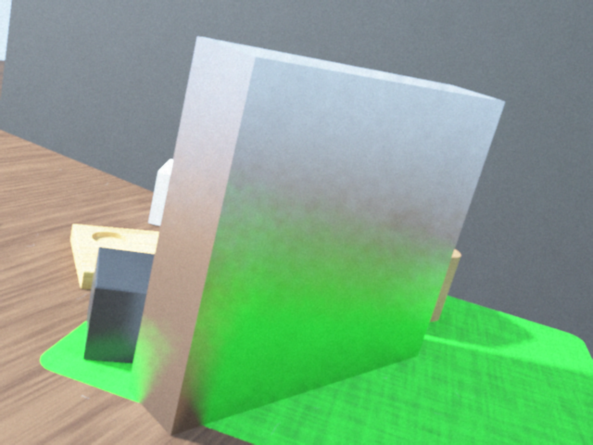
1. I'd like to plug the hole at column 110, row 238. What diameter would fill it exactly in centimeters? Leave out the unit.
2.9
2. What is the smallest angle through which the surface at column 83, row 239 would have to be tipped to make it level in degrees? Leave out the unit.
0
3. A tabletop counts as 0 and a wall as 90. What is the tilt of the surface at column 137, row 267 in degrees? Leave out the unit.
0
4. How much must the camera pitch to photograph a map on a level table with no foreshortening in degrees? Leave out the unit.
73
